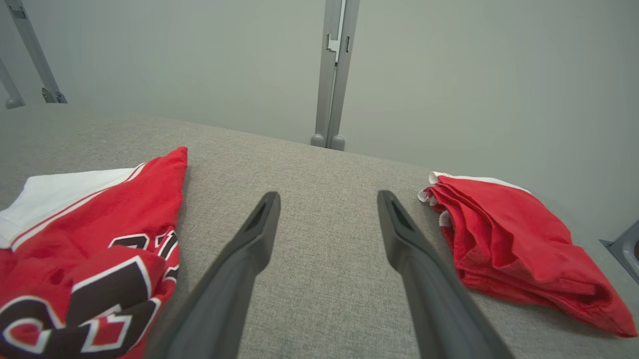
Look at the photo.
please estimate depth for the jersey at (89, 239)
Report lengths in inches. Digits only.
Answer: 7.1
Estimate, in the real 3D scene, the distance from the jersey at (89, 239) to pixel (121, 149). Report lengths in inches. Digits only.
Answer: 7.1
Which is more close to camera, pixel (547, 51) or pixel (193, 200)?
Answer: pixel (193, 200)
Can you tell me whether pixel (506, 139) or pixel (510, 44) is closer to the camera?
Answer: pixel (510, 44)
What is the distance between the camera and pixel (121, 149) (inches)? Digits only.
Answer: 12.5
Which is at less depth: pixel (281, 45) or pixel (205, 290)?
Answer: pixel (205, 290)
